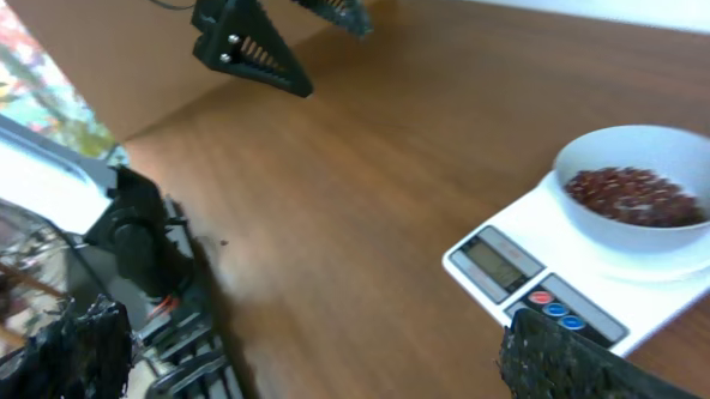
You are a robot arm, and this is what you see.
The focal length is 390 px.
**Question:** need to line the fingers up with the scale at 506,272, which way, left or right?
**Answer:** Right

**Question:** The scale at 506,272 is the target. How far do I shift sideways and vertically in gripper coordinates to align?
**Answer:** 0.17 meters to the right, then 0.15 meters down

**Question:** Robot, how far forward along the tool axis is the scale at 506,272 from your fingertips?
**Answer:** Around 0.22 meters

